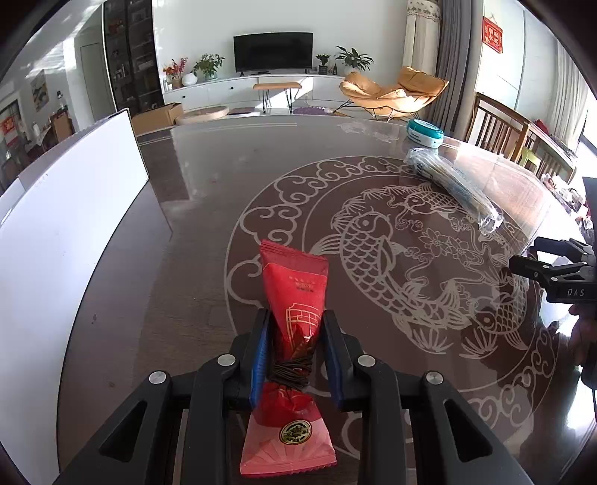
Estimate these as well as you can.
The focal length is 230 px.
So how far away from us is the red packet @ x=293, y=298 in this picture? 3.7 inches
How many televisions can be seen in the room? There is one television.
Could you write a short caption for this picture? A black gripper holds a red wrapped packet above a glossy table decorated with a fish design, with a bright living room beyond.
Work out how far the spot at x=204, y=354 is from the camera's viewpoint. 5.0 inches
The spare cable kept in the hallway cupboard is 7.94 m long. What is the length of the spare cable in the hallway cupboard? The spare cable is 7.94 m long.
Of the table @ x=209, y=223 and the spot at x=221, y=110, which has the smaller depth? The table @ x=209, y=223
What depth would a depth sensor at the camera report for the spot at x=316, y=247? 6.7 inches
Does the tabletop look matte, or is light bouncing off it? Light is bouncing off it, with bright reflections showing on the glossy surface.
